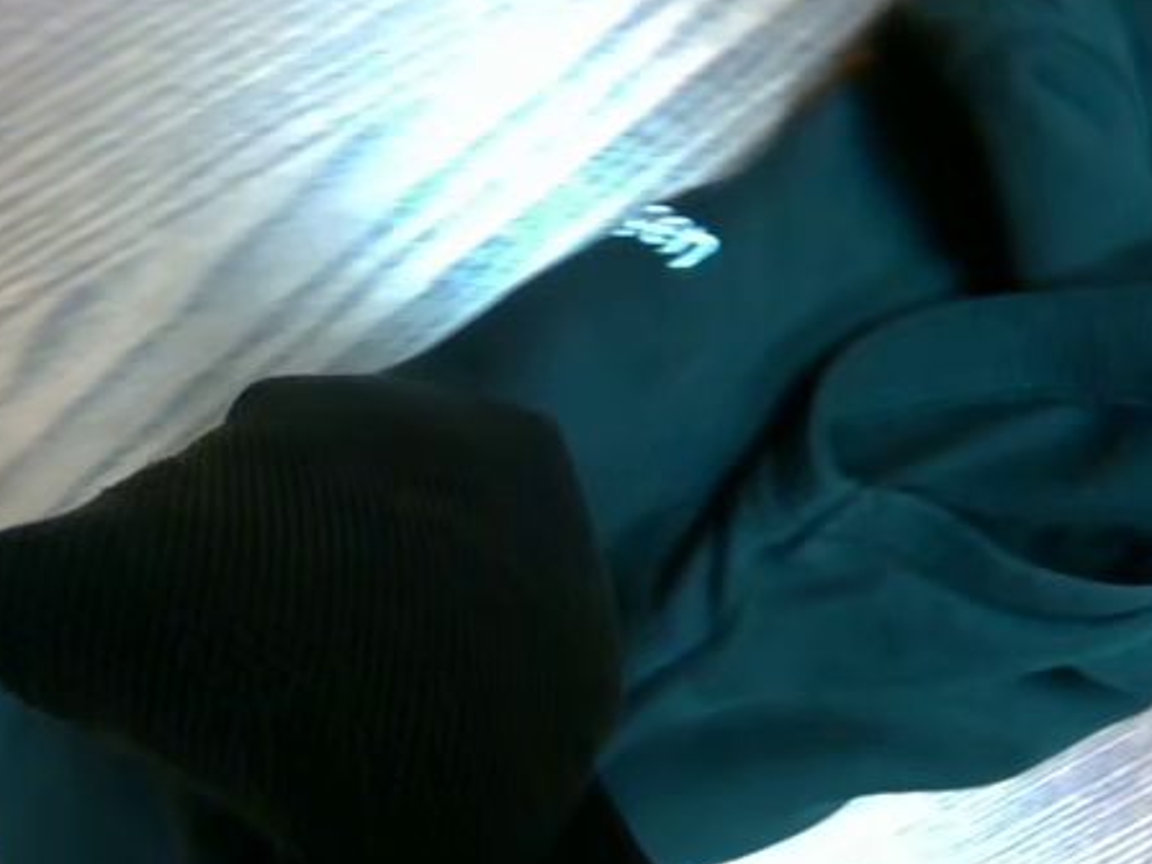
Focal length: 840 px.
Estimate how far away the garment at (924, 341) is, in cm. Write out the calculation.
Physical span: about 17.0 cm
Edge pixels: (792, 124), (1147, 705)
Span in pixels = sqrt((1147 - 792)^2 + (705 - 124)^2) = 681 px
Depth = focal length * physical span / span in pixels = 840 * 17.0 / 681 = 21.0 cm
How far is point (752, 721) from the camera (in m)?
0.21
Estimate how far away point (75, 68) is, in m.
0.20
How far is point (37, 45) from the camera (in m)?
0.20
